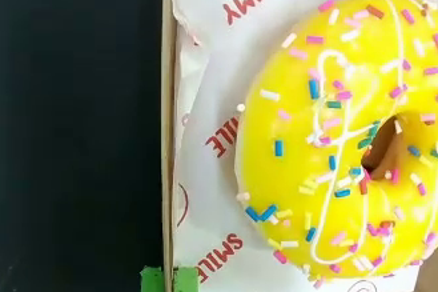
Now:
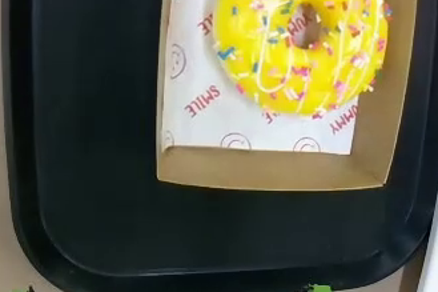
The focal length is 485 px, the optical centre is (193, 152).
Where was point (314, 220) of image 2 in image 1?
out of view
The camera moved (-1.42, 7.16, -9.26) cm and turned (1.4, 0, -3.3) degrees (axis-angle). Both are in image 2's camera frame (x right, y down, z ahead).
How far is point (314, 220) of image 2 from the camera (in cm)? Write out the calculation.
Match in image 1: out of view, so can't triangulate
Depth by eye ≈ 26.7 cm
